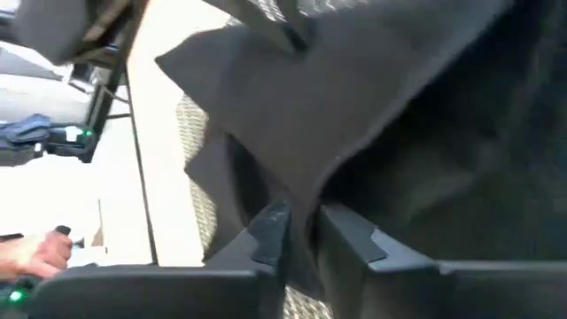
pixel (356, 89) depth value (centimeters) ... 12.6
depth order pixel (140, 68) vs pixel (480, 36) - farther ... pixel (140, 68)
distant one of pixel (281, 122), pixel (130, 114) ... pixel (130, 114)
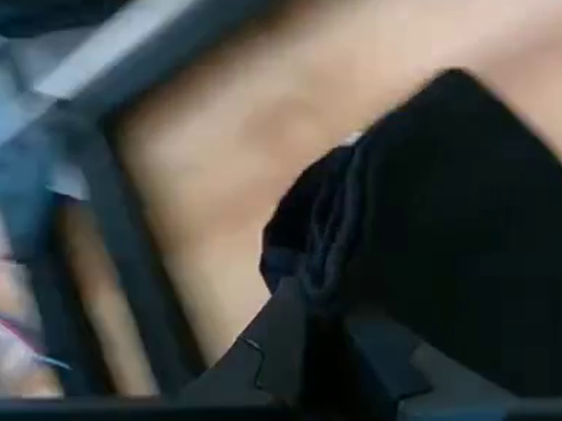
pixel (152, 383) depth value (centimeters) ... 22.2
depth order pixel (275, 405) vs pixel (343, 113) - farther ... pixel (343, 113)
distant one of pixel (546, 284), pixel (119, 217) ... pixel (119, 217)
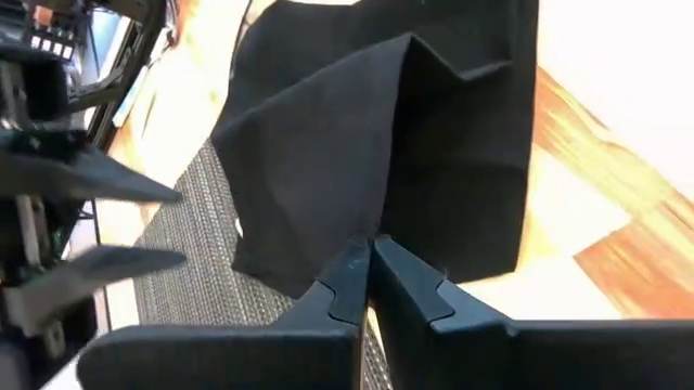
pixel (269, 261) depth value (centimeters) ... 27.7
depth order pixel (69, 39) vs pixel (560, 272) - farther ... pixel (69, 39)
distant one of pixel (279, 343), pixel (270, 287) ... pixel (270, 287)
